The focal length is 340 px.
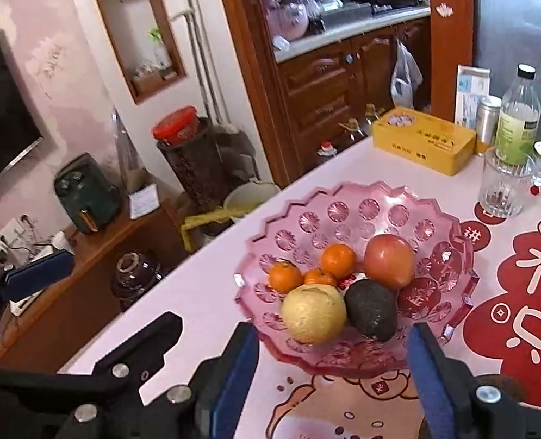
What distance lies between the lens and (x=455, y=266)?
12.99 inches

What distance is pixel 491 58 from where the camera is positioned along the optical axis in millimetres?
480

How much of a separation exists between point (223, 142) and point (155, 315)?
1180mm

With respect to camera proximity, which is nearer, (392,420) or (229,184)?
(392,420)

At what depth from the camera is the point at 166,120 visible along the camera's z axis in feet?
4.37

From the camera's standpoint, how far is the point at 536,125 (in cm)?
39.8

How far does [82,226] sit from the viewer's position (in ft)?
4.29

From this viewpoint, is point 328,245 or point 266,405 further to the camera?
point 328,245

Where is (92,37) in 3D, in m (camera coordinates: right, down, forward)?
(-0.803, -0.776, 1.128)

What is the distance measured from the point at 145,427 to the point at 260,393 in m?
0.32

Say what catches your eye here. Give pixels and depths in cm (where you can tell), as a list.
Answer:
- pink glass fruit bowl [449, 221]
- red apple [389, 261]: 35.8 cm
- dark avocado [371, 309]: 32.2 cm
- yellow pear [313, 313]: 31.1 cm

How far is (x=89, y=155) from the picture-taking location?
4.336 feet

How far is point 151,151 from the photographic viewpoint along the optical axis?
5.042ft

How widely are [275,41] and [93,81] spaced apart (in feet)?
2.75

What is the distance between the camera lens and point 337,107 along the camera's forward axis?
156.3 cm

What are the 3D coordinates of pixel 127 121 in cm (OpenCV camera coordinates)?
(-68.5, -45.9, 141.8)

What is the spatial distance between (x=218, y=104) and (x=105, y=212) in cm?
68.9
